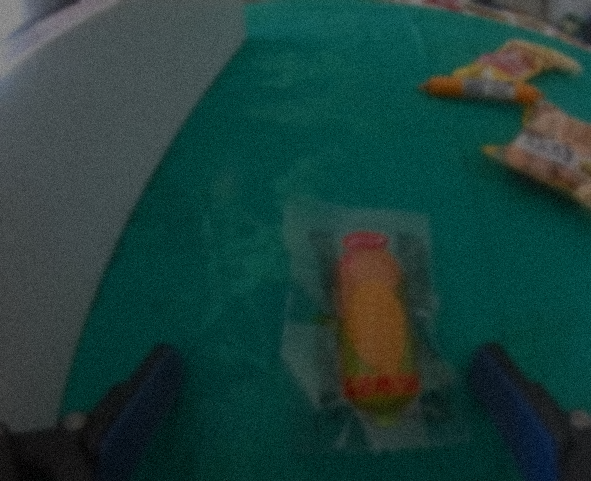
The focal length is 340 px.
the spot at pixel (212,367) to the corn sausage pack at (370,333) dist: 0.057 m
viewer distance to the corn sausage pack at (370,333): 0.098 m
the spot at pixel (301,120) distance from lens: 0.206 m
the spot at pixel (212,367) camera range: 0.113 m
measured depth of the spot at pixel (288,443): 0.094 m
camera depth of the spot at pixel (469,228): 0.142 m
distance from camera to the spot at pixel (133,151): 0.160 m
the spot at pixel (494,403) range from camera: 0.083 m
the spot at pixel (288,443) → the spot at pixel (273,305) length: 0.052 m
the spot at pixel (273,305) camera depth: 0.127 m
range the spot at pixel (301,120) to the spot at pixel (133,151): 0.104 m
